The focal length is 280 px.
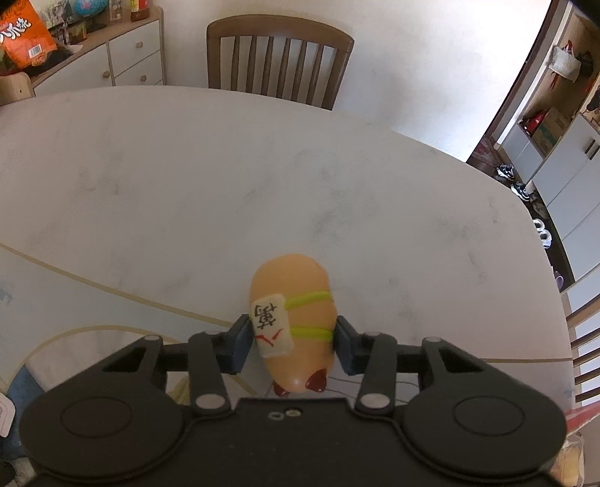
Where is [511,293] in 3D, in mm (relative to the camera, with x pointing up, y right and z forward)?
(-40, 230, 229)

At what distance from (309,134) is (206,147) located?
0.117 meters

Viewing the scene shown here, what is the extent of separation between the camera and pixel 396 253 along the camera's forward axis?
0.749 feet

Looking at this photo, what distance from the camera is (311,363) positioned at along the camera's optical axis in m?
0.115

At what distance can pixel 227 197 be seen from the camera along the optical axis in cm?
23.0

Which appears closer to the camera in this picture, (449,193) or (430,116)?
(449,193)

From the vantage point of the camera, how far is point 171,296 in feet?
0.584

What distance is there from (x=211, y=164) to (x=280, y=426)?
0.247 metres

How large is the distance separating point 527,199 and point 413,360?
256.2cm

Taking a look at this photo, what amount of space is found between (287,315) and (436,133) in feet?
3.616

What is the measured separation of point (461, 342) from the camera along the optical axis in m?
0.192

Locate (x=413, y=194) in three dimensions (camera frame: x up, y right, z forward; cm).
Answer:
(6.5, 12.7, 27.4)

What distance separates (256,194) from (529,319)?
1.022 feet

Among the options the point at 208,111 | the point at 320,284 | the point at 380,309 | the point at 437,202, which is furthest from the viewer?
the point at 208,111

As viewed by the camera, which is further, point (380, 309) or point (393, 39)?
point (393, 39)

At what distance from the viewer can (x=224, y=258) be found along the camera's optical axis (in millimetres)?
200

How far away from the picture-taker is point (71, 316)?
0.153m

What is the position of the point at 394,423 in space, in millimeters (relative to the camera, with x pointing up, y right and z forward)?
(-36, 21, 49)

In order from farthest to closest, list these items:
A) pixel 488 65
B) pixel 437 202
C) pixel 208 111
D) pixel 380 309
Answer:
pixel 488 65, pixel 208 111, pixel 437 202, pixel 380 309

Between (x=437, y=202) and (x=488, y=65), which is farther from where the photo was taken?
(x=488, y=65)

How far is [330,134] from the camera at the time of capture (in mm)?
306

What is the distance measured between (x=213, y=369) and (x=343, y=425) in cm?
3.9

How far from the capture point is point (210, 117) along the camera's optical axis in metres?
0.293
